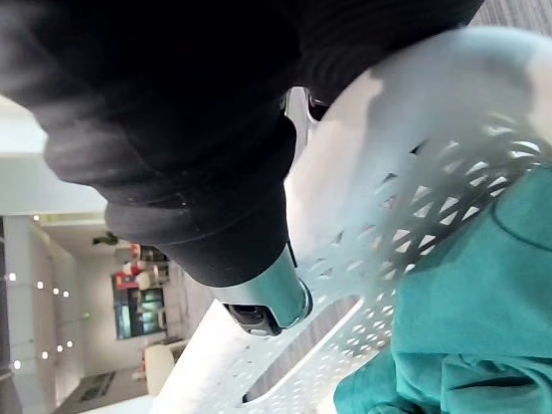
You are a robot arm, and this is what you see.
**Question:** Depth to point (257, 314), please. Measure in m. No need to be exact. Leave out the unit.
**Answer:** 0.10

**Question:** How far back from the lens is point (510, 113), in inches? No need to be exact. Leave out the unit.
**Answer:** 3

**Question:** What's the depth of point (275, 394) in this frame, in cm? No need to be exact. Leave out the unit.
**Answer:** 22

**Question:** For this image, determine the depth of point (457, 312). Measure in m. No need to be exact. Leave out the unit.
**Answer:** 0.13

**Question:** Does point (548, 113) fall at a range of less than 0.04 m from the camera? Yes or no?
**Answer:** No.

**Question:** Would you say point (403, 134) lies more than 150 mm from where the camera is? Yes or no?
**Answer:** No.

